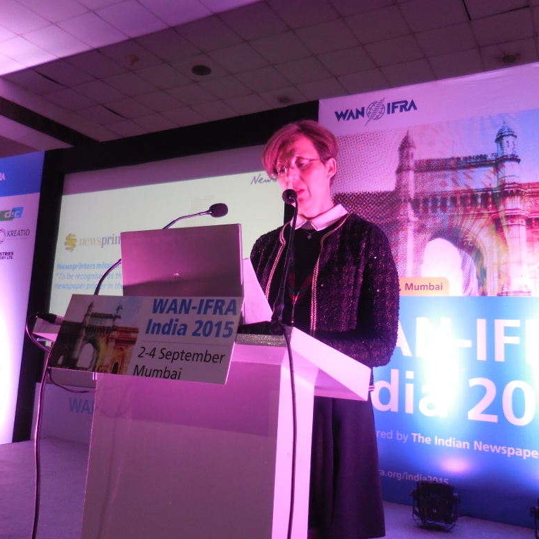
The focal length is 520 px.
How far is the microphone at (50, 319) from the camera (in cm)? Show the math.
Edges: (36, 314), (62, 321)
Physical size across the line of sight ≈ 6.7 cm
Apparent size = √((62 − 36)² + (321 − 314)²) = 27 px
Depth = focal length × physical size ÷ apparent size = 520 × 6.7 ÷ 27 = 129.0 cm
